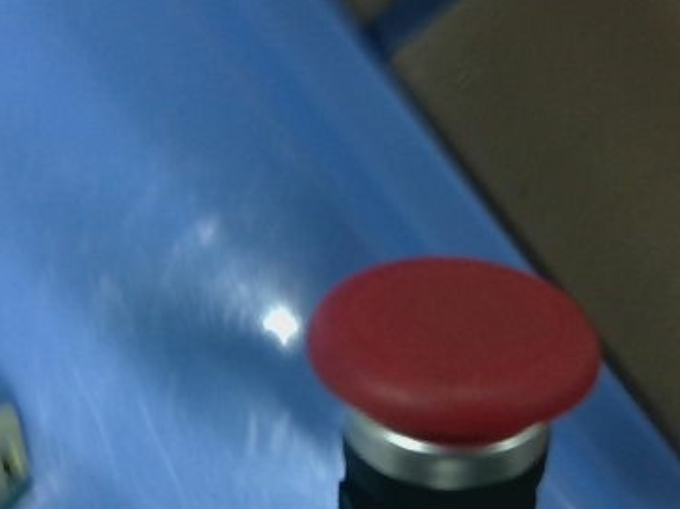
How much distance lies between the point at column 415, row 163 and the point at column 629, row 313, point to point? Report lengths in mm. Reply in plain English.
I get 74 mm.
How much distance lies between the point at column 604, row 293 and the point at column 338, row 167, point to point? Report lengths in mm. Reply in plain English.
I get 74 mm.
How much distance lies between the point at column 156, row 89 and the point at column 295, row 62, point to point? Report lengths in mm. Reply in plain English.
I get 44 mm.
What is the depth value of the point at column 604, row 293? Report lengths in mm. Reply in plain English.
Close to 216 mm.
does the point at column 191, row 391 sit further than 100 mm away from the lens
yes
